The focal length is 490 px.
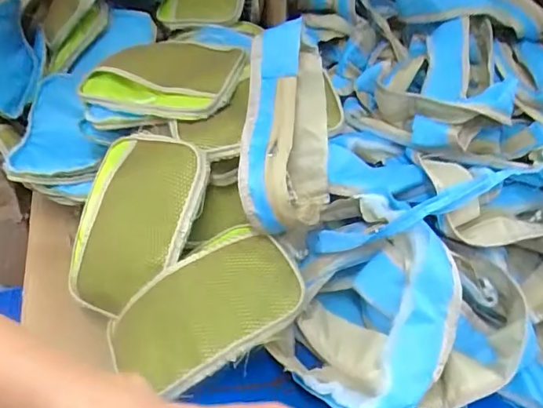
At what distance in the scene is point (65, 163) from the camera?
61.2 centimetres

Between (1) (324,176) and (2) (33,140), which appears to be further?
(2) (33,140)

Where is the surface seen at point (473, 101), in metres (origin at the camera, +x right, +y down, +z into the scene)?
(0.236, -0.120, 0.577)

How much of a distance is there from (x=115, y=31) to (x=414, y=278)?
596 mm

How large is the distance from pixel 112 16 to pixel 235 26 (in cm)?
18.3

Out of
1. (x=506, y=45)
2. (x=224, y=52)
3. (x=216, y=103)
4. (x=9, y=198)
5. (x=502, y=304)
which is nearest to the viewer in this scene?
(x=502, y=304)

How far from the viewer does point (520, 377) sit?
0.45 metres

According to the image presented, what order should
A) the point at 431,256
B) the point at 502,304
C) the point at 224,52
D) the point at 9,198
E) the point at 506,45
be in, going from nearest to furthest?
the point at 431,256 → the point at 502,304 → the point at 224,52 → the point at 506,45 → the point at 9,198

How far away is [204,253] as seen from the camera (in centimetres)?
48.8

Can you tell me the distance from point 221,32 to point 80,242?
362 millimetres

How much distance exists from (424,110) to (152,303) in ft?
1.21

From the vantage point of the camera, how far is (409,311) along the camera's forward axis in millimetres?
425

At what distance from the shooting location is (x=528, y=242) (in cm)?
57.3

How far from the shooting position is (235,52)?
62.0cm

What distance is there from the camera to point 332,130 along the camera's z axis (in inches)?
21.89

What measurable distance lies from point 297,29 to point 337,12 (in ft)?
0.96

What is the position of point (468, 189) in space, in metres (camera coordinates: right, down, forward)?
(0.188, -0.014, 0.472)

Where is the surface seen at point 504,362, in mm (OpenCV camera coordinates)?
(213, 145, 451)

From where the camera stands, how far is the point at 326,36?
79.3 cm

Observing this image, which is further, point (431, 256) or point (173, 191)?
point (173, 191)

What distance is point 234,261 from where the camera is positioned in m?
0.48

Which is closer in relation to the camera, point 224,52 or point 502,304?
point 502,304

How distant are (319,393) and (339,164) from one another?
0.23 meters
